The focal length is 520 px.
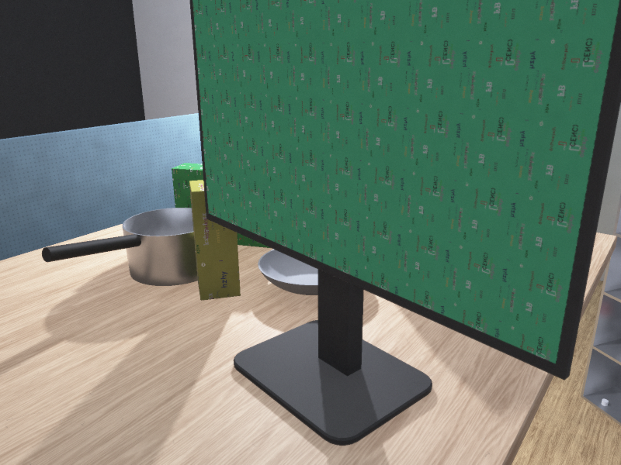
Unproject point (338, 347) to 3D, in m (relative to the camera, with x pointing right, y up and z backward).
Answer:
(0.034, -0.144, -0.651)

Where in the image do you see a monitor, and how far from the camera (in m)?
(409,177), 0.491 m

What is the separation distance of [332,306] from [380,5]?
0.344m

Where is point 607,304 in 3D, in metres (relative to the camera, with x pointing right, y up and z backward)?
(1.123, -0.275, -1.973)

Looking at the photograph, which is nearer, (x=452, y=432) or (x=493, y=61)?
(x=493, y=61)

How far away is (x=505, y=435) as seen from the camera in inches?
22.19

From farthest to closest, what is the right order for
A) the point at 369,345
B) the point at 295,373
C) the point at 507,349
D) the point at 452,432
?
the point at 369,345 > the point at 295,373 > the point at 452,432 > the point at 507,349

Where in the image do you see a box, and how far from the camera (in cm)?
(213, 251), 84.6 cm

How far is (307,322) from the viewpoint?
0.777m

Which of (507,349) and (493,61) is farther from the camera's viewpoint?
(507,349)

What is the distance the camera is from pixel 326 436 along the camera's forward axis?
21.74 inches

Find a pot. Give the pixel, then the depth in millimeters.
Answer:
(145,250), 903 millimeters

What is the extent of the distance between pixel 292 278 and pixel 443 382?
1.198 feet

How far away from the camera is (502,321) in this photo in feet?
1.472

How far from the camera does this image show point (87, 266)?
39.63 inches

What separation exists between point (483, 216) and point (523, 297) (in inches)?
2.92

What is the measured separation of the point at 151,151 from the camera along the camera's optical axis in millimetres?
1434

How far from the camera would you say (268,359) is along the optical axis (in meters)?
0.686

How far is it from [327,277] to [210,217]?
10.14 inches

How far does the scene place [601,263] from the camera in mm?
1009
